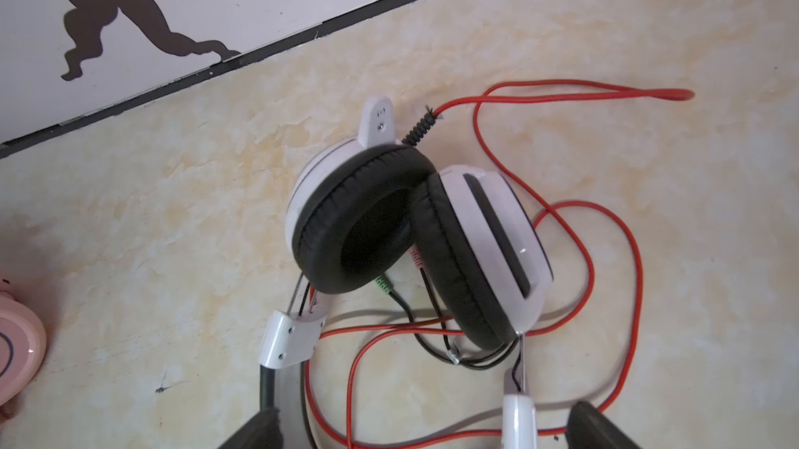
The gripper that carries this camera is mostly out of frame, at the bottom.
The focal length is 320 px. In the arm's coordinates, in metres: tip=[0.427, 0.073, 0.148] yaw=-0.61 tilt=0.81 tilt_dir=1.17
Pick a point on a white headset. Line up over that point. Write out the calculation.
White headset: pixel (493, 228)
Spot straight below the gripper: (462, 382)
Error right in the image ≈ 0.027 m
Error up in the image ≈ 0.069 m
Image right, in the arm's axes = (cos(yaw), sin(yaw)) = (cos(-0.61), sin(-0.61)) = (0.820, -0.573)
Image up, in the arm's axes = (-sin(yaw), cos(yaw)) = (0.573, 0.820)
Move = error right × image right + error up × image up = 0.027 × (0.820, -0.573) + 0.069 × (0.573, 0.820) = (0.062, 0.041) m
Target = tip + move = (0.427, 0.073) + (0.062, 0.041) = (0.489, 0.114) m
Length of the move = √(0.062² + 0.041²) = 0.074 m
Lined up already (within 0.02 m)? 0.074 ≥ 0.02, so no
